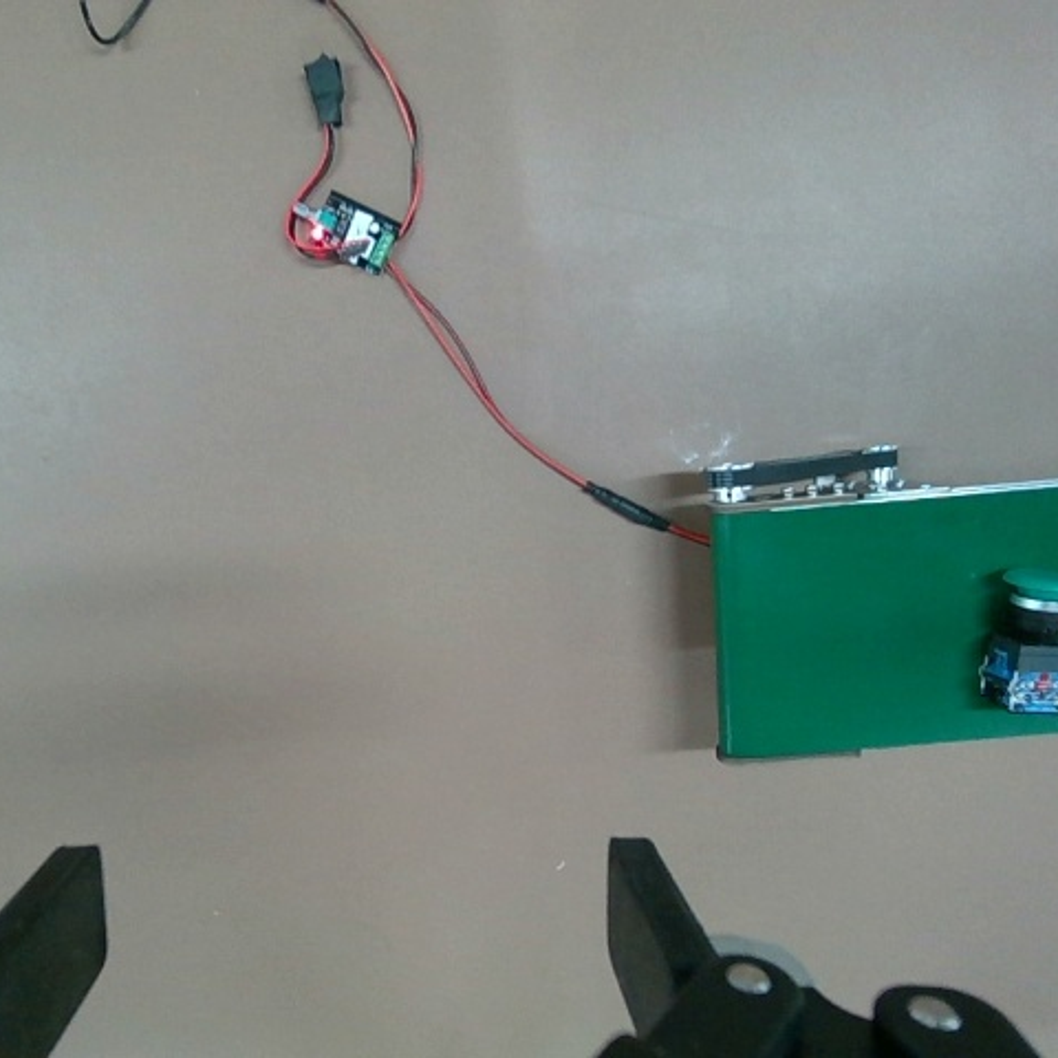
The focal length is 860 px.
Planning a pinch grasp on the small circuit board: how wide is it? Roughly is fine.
Approx. 3 cm
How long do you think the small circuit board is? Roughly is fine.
Approx. 5 cm
